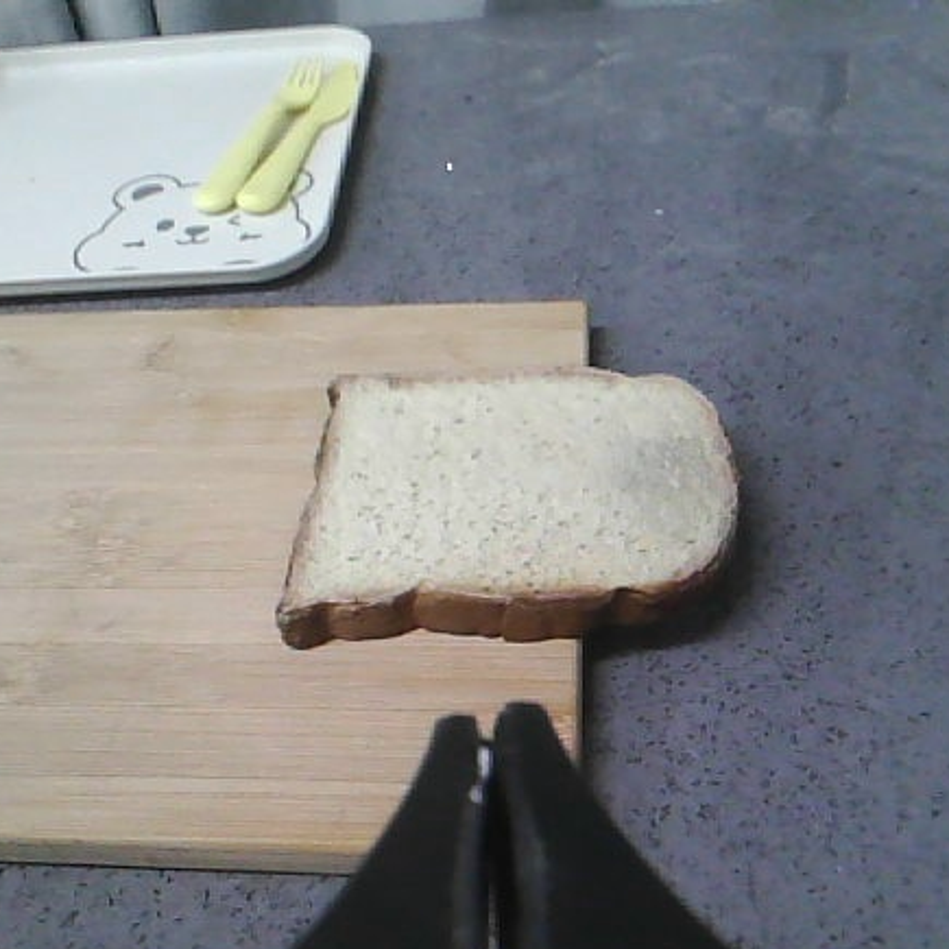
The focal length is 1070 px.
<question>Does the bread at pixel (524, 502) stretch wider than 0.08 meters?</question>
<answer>yes</answer>
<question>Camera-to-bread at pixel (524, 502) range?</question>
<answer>The bread at pixel (524, 502) lies at roughly 0.335 meters from the camera.</answer>
